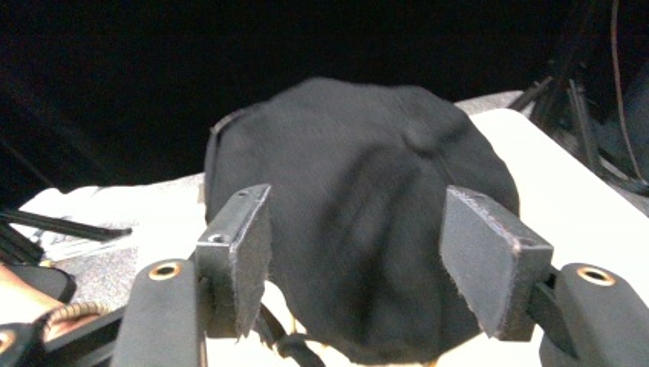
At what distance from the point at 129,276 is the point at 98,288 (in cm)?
10.7

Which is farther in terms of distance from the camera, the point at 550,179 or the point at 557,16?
the point at 557,16

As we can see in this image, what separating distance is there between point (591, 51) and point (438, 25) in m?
0.519

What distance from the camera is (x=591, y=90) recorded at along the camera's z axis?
1.162 metres

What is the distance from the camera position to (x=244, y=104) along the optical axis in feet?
3.620

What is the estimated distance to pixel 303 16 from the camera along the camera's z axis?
0.934 metres

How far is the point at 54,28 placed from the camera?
849mm

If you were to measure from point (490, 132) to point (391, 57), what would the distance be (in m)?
0.656

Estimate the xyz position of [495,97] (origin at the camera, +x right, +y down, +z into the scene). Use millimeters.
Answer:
(673, -339, 1301)

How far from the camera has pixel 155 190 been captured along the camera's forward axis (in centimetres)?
134.2

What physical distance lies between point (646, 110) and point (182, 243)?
4.520 ft

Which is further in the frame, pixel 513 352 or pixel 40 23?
pixel 40 23

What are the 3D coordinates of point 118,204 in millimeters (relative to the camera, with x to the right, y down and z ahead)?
(-820, 84, 1322)

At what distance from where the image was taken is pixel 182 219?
467 millimetres

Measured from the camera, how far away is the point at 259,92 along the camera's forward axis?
1.079m

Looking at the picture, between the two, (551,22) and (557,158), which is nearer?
(557,158)

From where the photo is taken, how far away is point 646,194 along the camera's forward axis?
3.699ft
